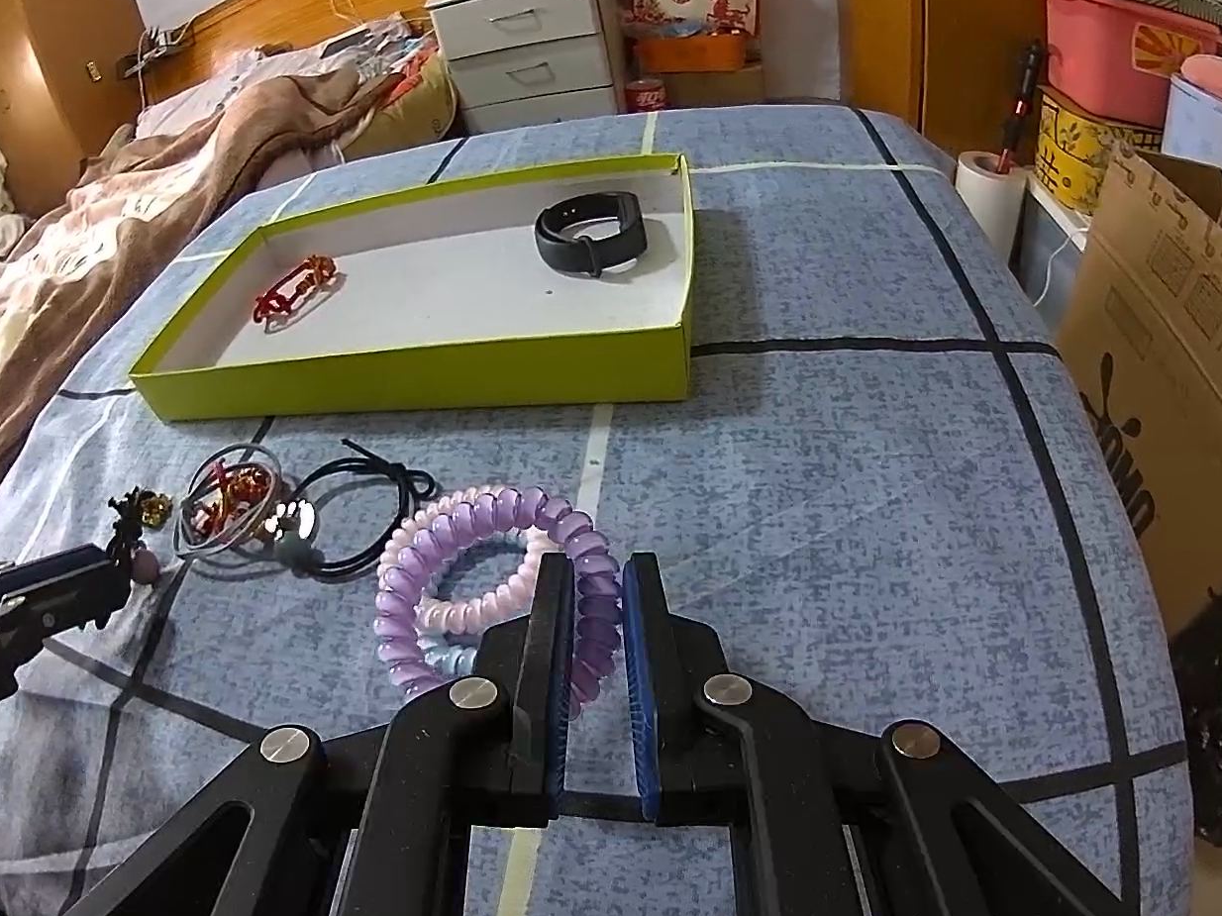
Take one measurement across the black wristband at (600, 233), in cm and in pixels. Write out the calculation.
Actual size ~ 5.0 cm
Edge pixels: (538, 246), (643, 225)
Size in pixels = sqrt((643 - 538)**2 + (246 - 225)**2) = 107 px
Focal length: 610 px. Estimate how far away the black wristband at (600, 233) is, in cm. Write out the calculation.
Distance = focal length * actual size / size in pixels = 610 * 5.0 / 107 = 28.5 cm
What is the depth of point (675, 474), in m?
0.193
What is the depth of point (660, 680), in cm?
8.1
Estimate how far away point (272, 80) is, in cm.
101.3
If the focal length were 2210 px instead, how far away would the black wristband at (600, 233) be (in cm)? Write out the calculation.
Distance = focal length * actual size / size in pixels = 2210 * 5.0 / 107 = 103.3 cm
